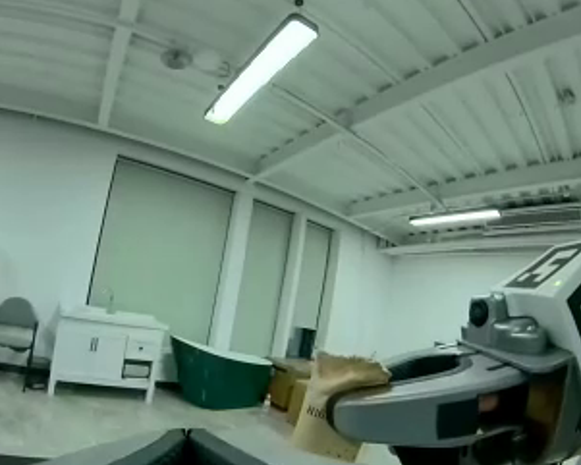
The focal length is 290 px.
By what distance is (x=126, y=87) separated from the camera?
101.46 inches

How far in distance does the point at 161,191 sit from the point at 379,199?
3231 mm

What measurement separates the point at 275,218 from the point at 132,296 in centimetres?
248.0

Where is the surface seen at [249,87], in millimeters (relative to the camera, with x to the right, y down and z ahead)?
(-260, -1133, 2251)

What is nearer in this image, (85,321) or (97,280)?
(85,321)

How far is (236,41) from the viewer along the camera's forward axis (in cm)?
216.3

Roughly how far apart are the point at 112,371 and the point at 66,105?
299.7cm

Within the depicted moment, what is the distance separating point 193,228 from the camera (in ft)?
12.197

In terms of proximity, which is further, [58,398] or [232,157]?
[232,157]

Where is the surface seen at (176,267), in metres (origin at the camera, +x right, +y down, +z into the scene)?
(-1.411, 0.416, 3.477)

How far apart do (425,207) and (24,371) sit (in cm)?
598.3

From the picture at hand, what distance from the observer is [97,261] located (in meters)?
2.814

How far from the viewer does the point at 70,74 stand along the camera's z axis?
7.377ft

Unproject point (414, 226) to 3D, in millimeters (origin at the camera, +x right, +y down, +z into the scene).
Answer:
(2302, -147, 5709)

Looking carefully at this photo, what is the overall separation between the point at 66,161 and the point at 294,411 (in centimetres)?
393.2

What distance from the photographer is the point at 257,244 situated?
4391mm

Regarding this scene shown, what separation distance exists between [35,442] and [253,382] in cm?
251.1

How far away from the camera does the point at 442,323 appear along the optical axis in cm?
519.5

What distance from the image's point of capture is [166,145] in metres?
3.277

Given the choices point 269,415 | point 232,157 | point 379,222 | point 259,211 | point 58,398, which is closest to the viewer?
point 58,398

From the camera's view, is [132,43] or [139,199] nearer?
[132,43]

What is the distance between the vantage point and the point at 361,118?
2.817 m

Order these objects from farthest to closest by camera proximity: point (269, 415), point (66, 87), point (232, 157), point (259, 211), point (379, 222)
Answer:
point (379, 222)
point (259, 211)
point (232, 157)
point (269, 415)
point (66, 87)
